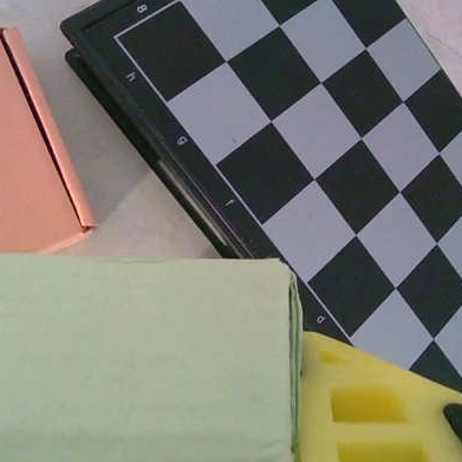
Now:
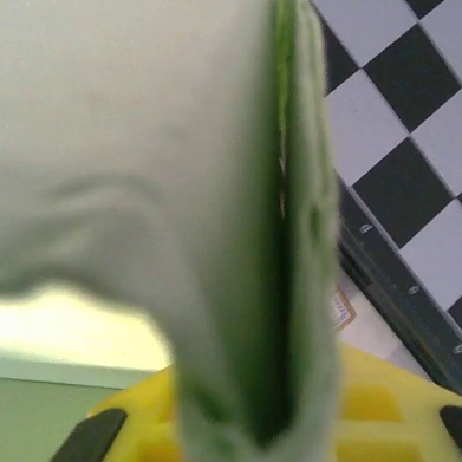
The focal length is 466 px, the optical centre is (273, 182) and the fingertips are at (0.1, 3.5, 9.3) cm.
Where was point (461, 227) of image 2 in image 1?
[401, 314]
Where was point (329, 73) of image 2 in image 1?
[288, 185]
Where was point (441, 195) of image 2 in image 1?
[383, 287]
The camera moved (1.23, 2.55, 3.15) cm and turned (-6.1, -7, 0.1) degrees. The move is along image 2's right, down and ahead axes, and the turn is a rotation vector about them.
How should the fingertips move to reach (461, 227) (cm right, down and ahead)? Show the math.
Match in image 1: (401, 314)
Lens distortion: small
With the camera's turn undone = (401, 314) rotated by (6.1, 7, -0.1) degrees = (461, 266)
Shift in y = 266 − 227 = 39 px
Pixels from centre = 266 − 182 = 84 px
Depth = (focal length × move down − pixels from centre × move ahead) / shift = (466 × 2.55 − 84 × 3.15) / 39 = (1188.3 − 264.6) / 39 = 923.7 / 39 = 23.7 cm
Right of the camera = (x − centre x) × depth / focal length = (461 − 273) × 23.7 / 466 = 9.6 cm
Down from the camera = (y − centre y) × depth / focal length = (227 − 182) × 23.7 / 466 = 2.3 cm
Offset = (right, down, depth) − fingertips = (9.6, 2.3, 23.7) − (0.1, 3.5, 9.3) = (9.5, -1.2, 14.4) cm
Would the fingertips close on that exact spot? no
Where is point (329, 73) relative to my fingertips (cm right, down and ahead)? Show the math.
Match in image 1: (288, 185)
Lens distortion: small
With the camera's turn undone = (288, 185) rotated by (6.1, 7, -0.1) degrees = (346, 135)
Shift in y = 135 − 73 = 62 px
Pixels from centre = 135 − 182 = -47 px
Depth = (focal length × move down − pixels from centre × move ahead) / shift = (466 × 2.55 − (-47) × 3.15) / 62 = (1188.3 − (-148.05)) / 62 = 1336.35 / 62 = 21.6 cm
Right of the camera = (x − centre x) × depth / focal length = (329 − 273) × 21.6 / 466 = 2.6 cm
Down from the camera = (y − centre y) × depth / focal length = (73 − 182) × 21.6 / 466 = -5.1 cm
Offset = (right, down, depth) − fingertips = (2.6, -5.1, 21.6) − (0.1, 3.5, 9.3) = (2.5, -8.6, 12.3) cm
Would the fingertips close on that exact spot? no
